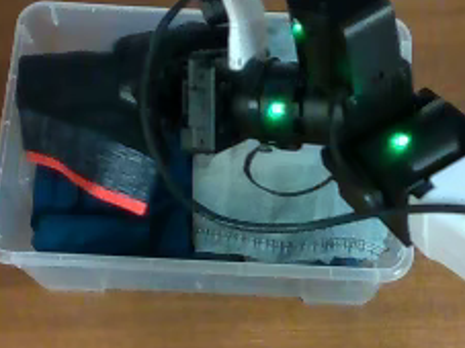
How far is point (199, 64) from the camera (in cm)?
62.4
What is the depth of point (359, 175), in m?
0.57
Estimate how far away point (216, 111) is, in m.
0.63
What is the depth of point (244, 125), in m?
0.65
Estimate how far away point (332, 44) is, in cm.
56.8
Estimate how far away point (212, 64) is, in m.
0.62
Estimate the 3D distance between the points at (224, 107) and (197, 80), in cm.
3.0
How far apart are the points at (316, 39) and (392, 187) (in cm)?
10.1
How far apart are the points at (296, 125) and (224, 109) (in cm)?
5.1
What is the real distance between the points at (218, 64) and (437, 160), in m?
0.17
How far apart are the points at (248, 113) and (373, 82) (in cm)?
10.2
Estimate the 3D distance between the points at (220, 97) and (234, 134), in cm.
3.7
